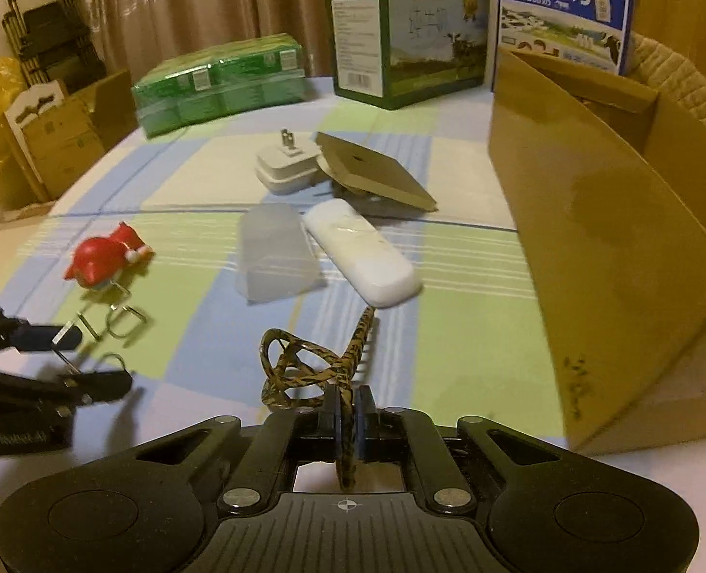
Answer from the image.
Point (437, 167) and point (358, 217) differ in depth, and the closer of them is point (358, 217).
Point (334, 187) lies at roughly 32.2 cm from the camera.
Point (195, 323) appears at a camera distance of 22.1 cm.
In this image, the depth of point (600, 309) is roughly 13.6 cm.
